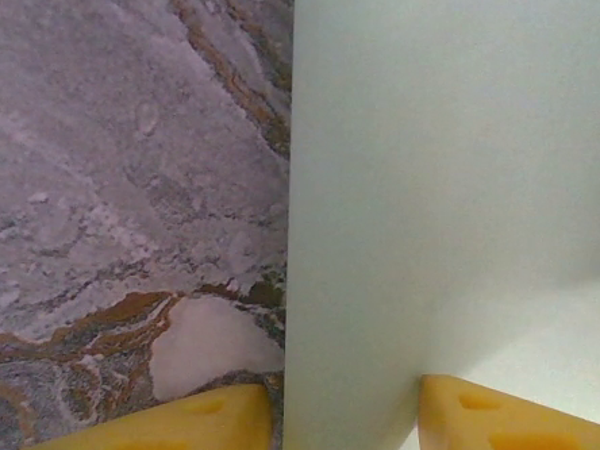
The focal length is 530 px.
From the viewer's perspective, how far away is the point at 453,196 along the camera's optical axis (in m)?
0.083

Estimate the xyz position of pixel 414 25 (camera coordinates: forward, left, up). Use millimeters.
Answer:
(72, -16, 28)

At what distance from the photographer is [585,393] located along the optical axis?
0.110 metres

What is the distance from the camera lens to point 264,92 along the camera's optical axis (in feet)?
0.241

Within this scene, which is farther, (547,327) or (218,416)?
(547,327)

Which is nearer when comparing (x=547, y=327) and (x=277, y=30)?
(x=277, y=30)

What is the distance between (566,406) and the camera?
0.110m

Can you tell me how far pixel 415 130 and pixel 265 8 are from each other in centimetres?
2.8

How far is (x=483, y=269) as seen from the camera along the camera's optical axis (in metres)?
0.090

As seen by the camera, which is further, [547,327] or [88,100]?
[547,327]

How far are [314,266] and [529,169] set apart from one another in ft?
0.128

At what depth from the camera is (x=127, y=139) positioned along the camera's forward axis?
72mm

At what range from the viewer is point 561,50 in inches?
3.13

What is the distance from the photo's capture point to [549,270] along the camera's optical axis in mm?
95

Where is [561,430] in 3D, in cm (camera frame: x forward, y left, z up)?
(6.9, -3.4, -2.7)

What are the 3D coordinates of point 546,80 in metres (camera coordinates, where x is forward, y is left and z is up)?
(0.081, -0.039, 0.023)

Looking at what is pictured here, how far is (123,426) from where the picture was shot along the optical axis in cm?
7.5

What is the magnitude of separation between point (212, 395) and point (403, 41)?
6.0 centimetres

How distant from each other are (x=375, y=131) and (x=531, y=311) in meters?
0.048
